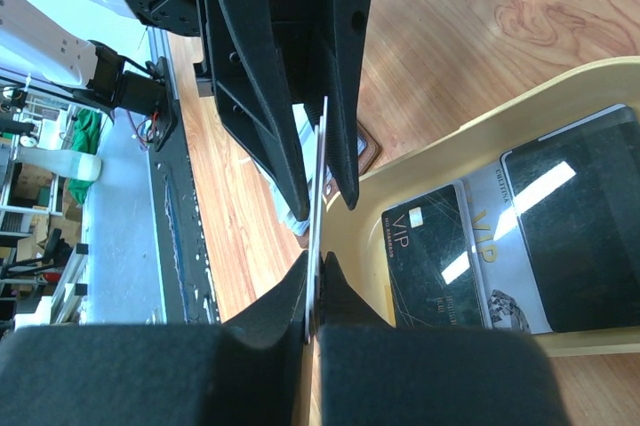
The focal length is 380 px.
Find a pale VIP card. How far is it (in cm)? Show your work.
Position in the image: (506, 283)
Endpoints: (478, 260), (526, 246)
Size in pixels = √((526 - 478)² + (260 - 246)²) = 50 px
True size ≈ 2.4 cm
Distance = focal length × true size / size in pixels = 380 × 2.4 / 50 = 18.2 cm
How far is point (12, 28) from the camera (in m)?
0.40
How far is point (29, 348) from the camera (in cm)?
3.3
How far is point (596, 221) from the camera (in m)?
0.16
